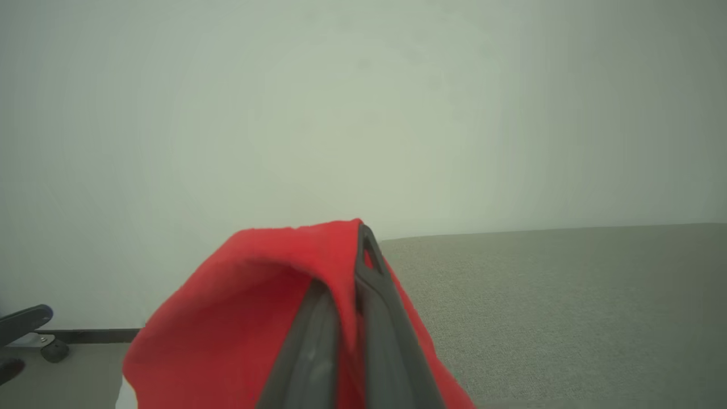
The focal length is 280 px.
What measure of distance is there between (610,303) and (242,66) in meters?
0.705

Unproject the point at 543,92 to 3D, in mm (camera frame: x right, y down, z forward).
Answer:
(357, -265, 545)

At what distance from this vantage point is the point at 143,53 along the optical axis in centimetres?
49.1

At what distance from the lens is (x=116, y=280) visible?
2.285 ft

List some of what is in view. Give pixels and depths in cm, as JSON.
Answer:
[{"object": "seat", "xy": [568, 295], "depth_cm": 39.0}]

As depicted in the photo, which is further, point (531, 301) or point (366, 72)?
point (366, 72)

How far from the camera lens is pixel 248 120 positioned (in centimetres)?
55.3

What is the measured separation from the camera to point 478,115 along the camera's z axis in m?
0.562

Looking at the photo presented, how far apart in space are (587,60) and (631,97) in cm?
13.7

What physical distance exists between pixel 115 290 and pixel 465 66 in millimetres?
986

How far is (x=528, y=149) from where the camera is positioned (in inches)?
23.39

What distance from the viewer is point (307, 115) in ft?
1.820

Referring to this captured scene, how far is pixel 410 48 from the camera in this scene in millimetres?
508

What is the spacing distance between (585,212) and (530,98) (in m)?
0.328

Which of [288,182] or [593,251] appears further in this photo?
[288,182]

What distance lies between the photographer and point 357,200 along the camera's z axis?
0.637 meters

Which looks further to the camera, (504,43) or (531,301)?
(504,43)

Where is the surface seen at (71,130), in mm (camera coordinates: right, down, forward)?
(-602, -194, 544)
